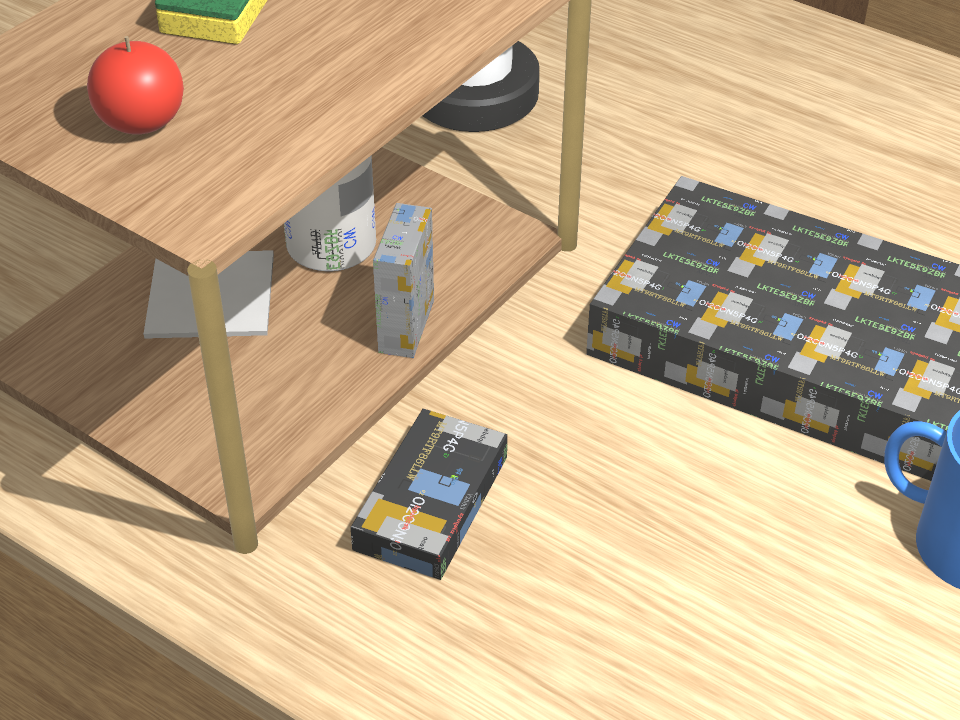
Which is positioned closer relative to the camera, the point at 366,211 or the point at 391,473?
the point at 391,473

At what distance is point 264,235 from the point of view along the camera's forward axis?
966 mm

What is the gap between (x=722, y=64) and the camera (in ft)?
4.997

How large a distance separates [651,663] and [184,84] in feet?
1.609

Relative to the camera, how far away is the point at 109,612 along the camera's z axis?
1086 millimetres

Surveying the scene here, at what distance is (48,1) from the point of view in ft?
5.244

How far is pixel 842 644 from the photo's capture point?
1.049 meters

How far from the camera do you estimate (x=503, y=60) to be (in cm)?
143.2

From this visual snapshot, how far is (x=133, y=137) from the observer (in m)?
1.017

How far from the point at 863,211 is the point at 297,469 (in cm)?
55.2

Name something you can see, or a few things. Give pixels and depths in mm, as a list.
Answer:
- mug [935, 501]: 1065 mm
- tile [236, 292]: 1266 mm

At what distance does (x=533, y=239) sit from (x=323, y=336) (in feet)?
0.665

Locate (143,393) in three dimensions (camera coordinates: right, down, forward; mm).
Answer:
(-252, 25, 1193)

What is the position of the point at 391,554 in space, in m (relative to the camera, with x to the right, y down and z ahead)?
(-0.060, 0.133, 1.088)

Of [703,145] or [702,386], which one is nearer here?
[702,386]

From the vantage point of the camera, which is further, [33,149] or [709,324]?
[709,324]

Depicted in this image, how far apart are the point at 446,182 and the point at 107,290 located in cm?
30.3

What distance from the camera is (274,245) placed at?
1314 mm
